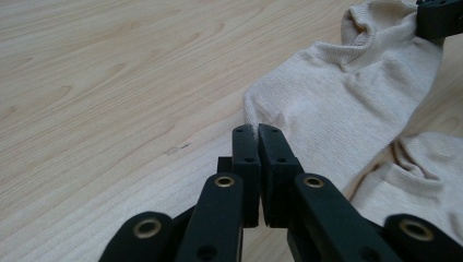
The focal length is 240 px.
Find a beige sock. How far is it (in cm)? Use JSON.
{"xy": [343, 94], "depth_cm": 14.1}
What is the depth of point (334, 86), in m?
0.14
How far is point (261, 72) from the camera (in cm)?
22.0
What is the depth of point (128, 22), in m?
0.27
